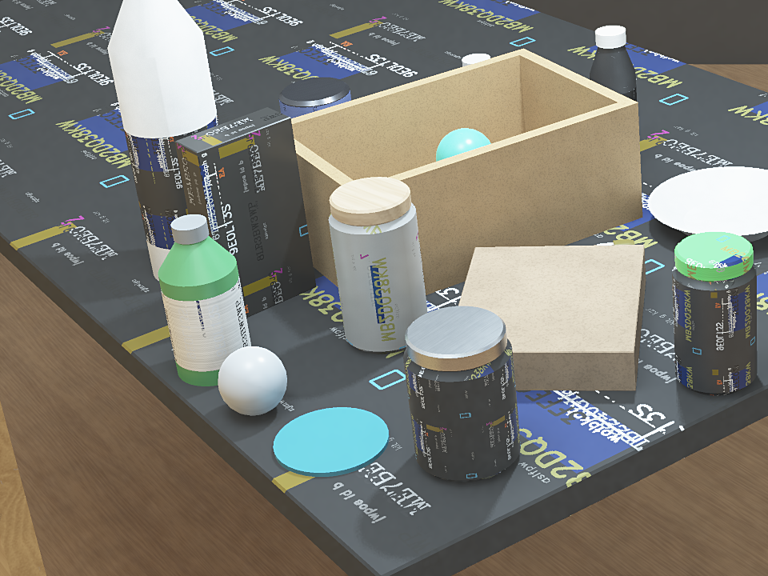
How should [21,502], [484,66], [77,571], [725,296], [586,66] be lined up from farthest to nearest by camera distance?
1. [77,571]
2. [586,66]
3. [484,66]
4. [725,296]
5. [21,502]

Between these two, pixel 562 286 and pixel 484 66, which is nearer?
pixel 562 286

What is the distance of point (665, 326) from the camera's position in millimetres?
1396

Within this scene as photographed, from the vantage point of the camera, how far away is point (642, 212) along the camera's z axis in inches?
62.70

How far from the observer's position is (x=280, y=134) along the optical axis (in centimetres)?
144.9

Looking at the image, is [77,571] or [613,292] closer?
[613,292]

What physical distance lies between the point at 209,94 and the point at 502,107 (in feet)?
1.109

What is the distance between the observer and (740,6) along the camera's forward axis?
3.680 m

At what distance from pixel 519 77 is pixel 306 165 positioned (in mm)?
299

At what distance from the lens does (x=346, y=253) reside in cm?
136.5

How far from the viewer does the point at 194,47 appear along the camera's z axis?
4.830 feet

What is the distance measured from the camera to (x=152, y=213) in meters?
1.536

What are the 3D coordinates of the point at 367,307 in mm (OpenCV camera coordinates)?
(-14, 17, 1383)

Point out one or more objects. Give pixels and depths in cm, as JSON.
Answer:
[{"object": "box", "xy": [252, 203], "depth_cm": 145.6}, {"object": "coaster", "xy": [331, 442], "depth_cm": 129.0}]

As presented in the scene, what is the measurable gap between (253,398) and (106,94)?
2.780 ft

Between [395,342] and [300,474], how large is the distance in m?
0.183

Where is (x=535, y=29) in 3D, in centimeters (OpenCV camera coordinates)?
(19.4, -33.1, 208.5)

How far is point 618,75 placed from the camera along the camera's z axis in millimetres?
1625
